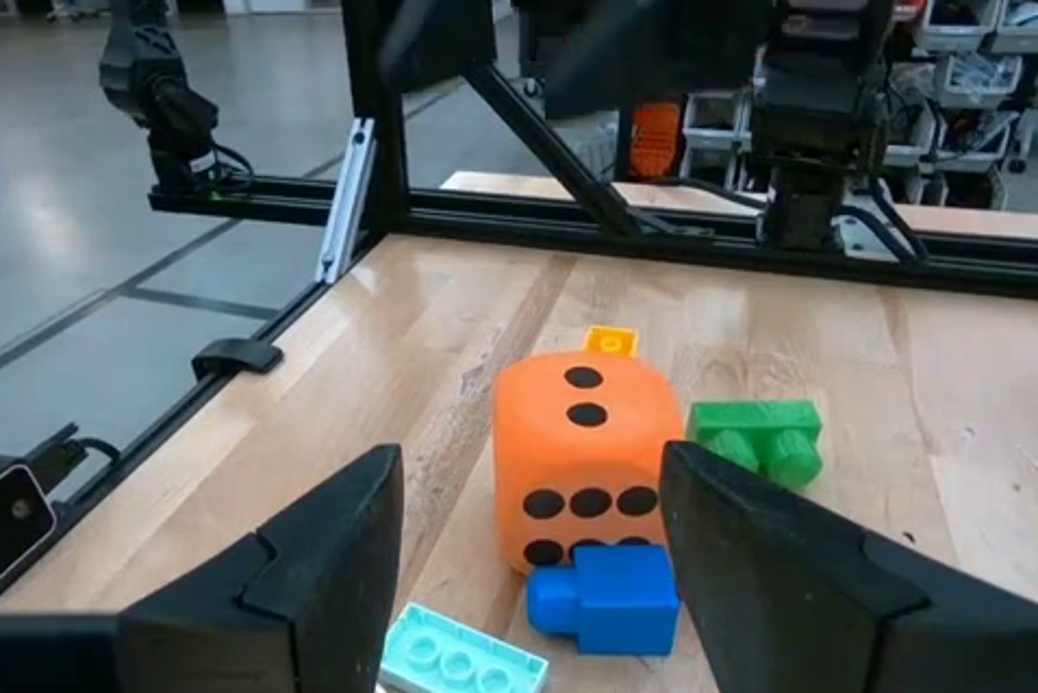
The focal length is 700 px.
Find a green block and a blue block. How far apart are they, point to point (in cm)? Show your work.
Green block: at (758, 433), depth: about 35.7 cm
Blue block: at (604, 602), depth: about 27.4 cm
Offset in the image plane: about 11.1 cm
Depth offset = 35.7 - 27.4 = 8.3 cm
Total distance = sqrt(offset in the image plane^2 + depth offset^2) = sqrt(11.1^2 + 8.3^2) = 13.9 cm
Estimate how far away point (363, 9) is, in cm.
55.9
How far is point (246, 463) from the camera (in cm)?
40.0
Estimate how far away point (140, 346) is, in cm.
207.4
